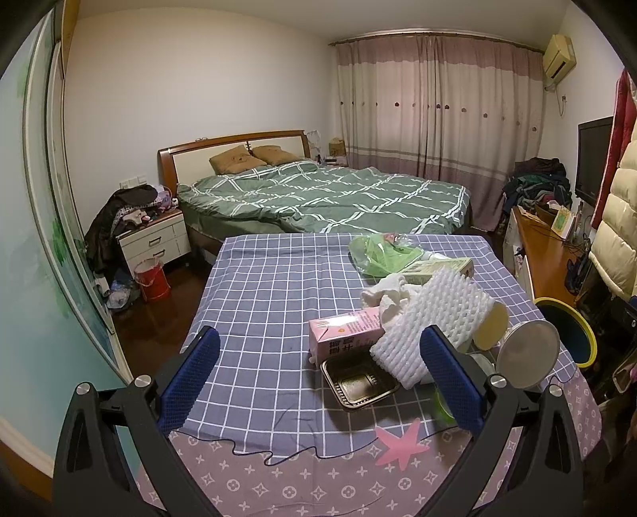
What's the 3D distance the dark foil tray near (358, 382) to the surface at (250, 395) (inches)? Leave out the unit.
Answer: 4.8
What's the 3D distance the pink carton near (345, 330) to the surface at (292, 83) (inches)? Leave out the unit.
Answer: 129.7
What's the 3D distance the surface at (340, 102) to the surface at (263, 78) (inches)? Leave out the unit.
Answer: 51.1
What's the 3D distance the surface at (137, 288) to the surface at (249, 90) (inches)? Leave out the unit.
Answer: 90.4
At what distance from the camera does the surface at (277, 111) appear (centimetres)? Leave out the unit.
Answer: 253.5
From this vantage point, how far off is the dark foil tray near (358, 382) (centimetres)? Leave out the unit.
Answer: 25.0
